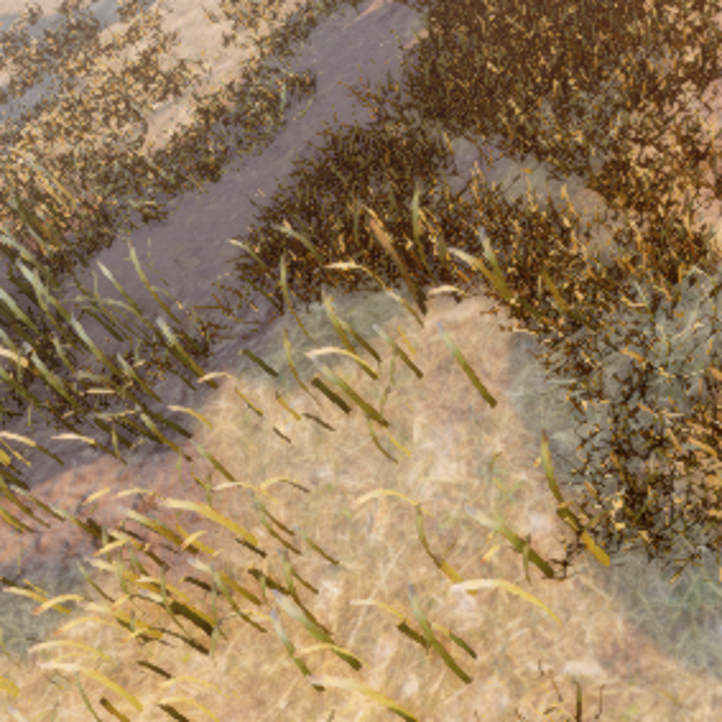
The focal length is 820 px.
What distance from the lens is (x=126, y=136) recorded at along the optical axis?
1600 cm

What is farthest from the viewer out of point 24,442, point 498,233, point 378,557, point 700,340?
point 24,442

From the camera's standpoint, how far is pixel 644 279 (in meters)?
7.33

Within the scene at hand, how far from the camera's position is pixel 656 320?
6.87m

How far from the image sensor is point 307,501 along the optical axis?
8328 mm

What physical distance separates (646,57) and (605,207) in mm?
2106

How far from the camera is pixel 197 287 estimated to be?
1128 cm

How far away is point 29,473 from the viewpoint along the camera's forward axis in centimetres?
1008

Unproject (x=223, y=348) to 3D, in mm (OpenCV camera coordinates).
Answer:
(-1491, -53, 10004)

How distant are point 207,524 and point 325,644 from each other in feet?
8.43

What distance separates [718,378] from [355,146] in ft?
20.5

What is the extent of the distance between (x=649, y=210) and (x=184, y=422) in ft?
17.8

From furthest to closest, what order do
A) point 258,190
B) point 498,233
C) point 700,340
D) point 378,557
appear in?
point 258,190 → point 498,233 → point 378,557 → point 700,340

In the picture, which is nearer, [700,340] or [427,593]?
[700,340]

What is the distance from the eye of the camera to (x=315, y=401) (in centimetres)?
888

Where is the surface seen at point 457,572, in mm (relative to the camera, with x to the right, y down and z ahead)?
(853, 1877, 6996)

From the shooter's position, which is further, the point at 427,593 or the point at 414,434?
the point at 414,434

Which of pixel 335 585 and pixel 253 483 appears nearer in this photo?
pixel 335 585

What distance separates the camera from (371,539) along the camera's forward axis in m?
7.71

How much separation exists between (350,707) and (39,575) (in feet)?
13.4

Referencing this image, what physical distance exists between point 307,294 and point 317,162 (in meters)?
2.97

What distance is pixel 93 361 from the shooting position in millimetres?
11224

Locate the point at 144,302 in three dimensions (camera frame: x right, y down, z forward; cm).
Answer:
(-270, -63, 1173)
